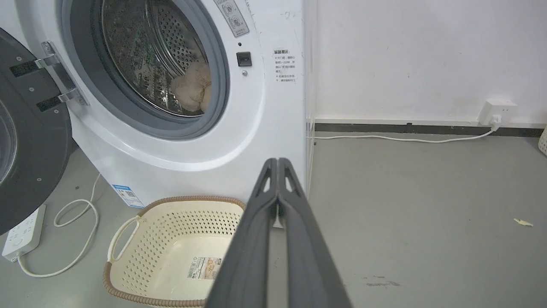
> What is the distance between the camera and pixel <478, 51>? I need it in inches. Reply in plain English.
Along the camera's viewing axis, pixel <478, 51> is 25.9 in out.
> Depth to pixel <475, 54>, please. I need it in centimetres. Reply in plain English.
Along the camera's viewing axis, pixel <475, 54> is 66.7 cm out.
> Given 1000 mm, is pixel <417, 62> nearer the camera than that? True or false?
True
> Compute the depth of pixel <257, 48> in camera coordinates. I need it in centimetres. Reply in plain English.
The camera is separated from pixel <257, 48> by 31.7 cm.
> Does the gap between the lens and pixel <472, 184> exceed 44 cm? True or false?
True
